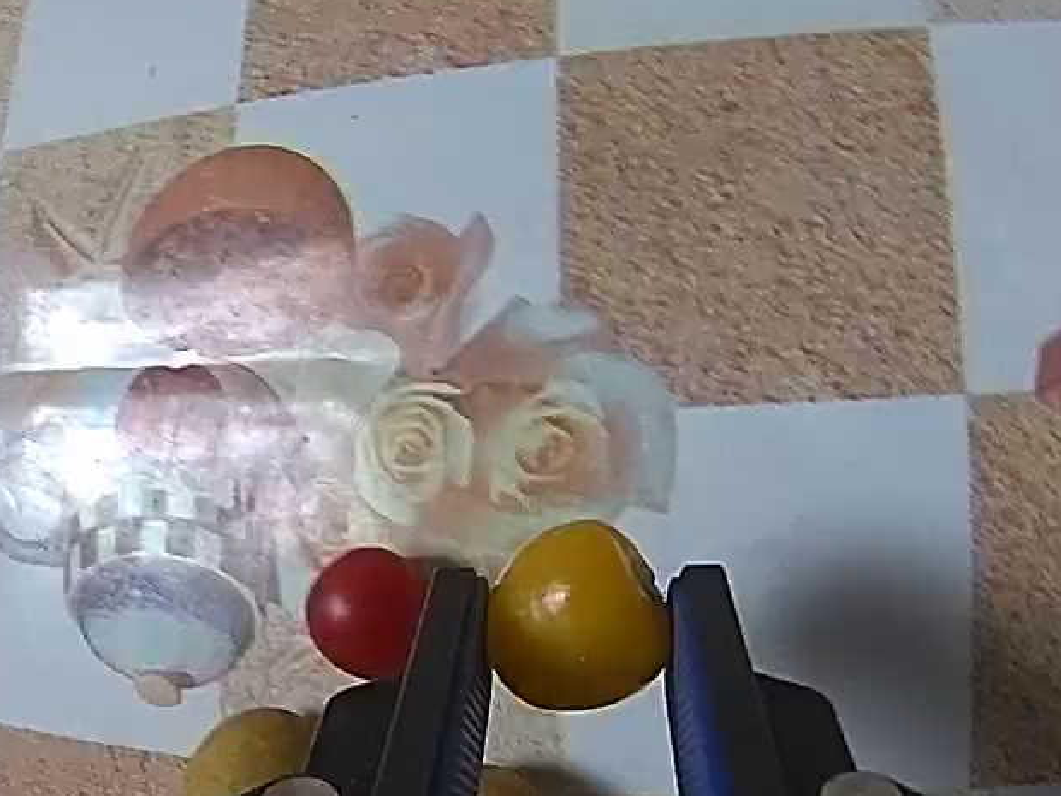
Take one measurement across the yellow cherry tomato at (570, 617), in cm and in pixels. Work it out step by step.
Real size ~ 2.1 cm
Opposite edges: (539, 534), (603, 705)
Size in pixels = sqrt((603 - 539)**2 + (705 - 534)**2) = 183 px
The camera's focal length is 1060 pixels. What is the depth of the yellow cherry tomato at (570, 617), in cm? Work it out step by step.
Distance from the camera = focal length * real size / size in pixels = 1060 * 2.1 / 183 = 12.2 cm
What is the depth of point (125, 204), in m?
0.204
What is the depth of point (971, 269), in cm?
16.3
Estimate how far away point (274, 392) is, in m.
0.188
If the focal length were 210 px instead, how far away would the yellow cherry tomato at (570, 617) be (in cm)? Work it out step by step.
Distance from the camera = focal length * real size / size in pixels = 210 * 2.1 / 183 = 2.4 cm
